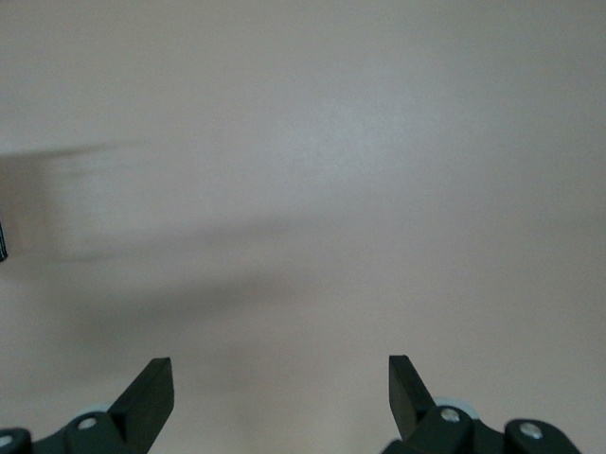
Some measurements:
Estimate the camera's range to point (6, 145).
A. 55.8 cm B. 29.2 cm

A

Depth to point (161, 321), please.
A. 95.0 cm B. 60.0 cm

B

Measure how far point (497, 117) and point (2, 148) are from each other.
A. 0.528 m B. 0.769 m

B

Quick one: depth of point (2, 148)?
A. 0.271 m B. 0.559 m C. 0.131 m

B

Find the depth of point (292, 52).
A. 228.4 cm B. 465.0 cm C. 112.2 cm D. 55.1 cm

D

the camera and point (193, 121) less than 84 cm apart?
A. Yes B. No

A

